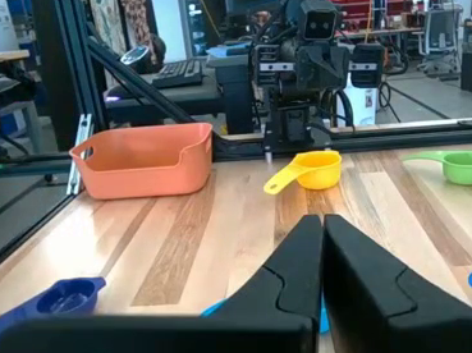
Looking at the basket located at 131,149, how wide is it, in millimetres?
198
